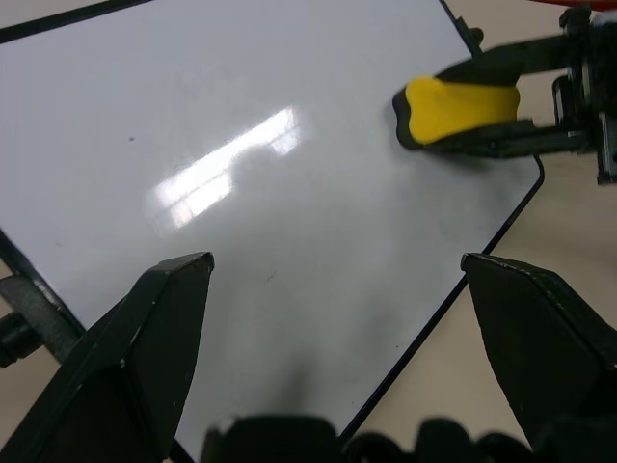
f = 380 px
[INFO] point (294, 437) depth value: 5.7 cm
[INFO] point (110, 149) depth value: 13.1 cm
[INFO] point (201, 320) depth value: 9.5 cm
[INFO] point (98, 67) depth value: 13.3 cm
